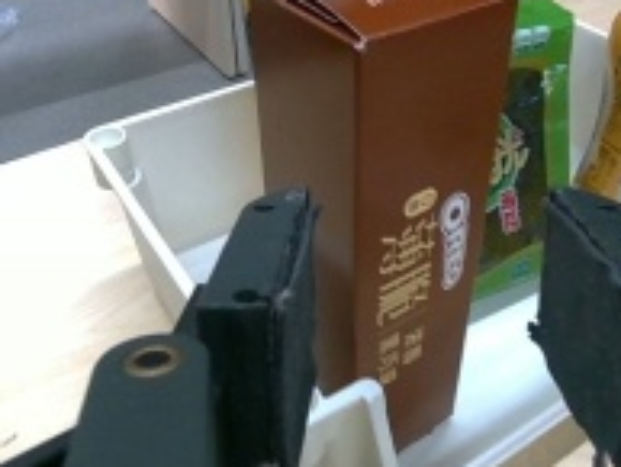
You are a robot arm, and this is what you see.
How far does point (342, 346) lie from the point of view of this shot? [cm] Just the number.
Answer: 23
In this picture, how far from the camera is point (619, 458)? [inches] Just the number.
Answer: 3
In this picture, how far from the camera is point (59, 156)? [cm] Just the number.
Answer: 46
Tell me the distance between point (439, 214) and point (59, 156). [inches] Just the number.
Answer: 13
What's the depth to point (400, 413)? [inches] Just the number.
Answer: 10
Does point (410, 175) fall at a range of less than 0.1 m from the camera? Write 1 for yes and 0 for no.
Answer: 0
